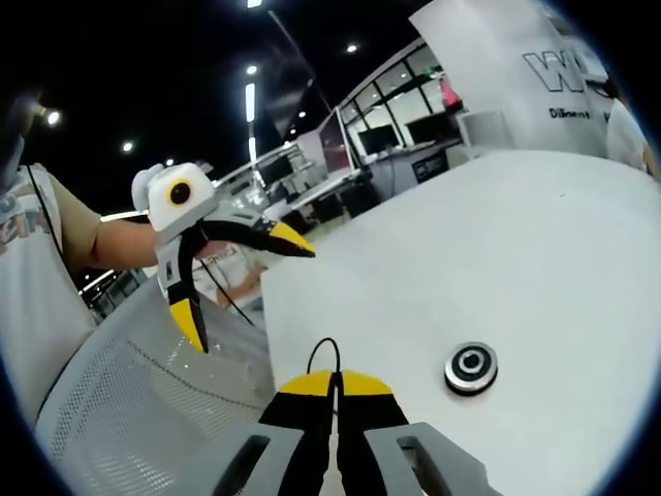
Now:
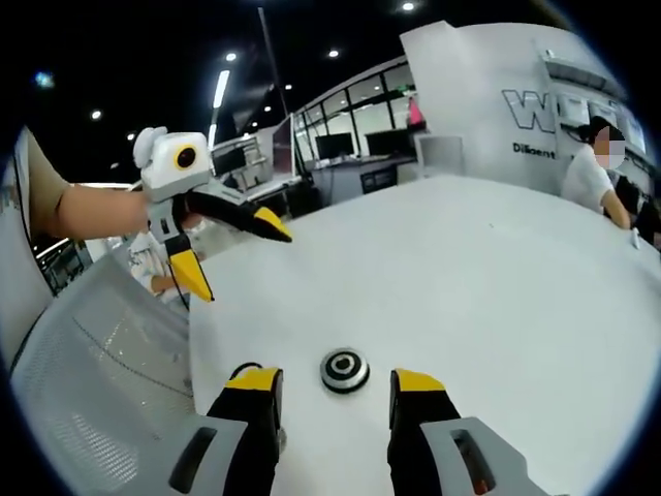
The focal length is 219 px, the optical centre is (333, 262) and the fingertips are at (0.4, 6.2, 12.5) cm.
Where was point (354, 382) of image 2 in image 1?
[484, 382]
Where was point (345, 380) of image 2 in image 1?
[474, 381]
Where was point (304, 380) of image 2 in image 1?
[422, 387]
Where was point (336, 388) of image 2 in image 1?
[463, 390]
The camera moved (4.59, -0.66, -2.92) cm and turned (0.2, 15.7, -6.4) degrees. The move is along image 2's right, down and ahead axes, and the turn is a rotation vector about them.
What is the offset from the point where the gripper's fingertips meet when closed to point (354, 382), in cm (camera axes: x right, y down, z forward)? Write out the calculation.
In image 1: (484, 382)
Lens distortion: too large to triangulate
Depth ≈ 15.8 cm
Right of the camera ≈ 1.7 cm
Down from the camera ≈ 9.8 cm
From the fingertips = (right, down, depth) - fingertips = (1.7, 9.8, 15.8) - (0.4, 6.2, 12.5) = (1.3, 3.6, 3.3) cm
If I closed now, would that point be between the fingertips? no
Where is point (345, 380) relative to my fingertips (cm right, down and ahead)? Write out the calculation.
In image 1: (474, 381)
Lens distortion: too large to triangulate
Depth ≈ 15.9 cm
Right of the camera ≈ 1.0 cm
Down from the camera ≈ 9.6 cm
From the fingertips = (right, down, depth) - fingertips = (1.0, 9.6, 15.9) - (0.4, 6.2, 12.5) = (0.6, 3.4, 3.4) cm
If I closed now, would that point be between the fingertips? no
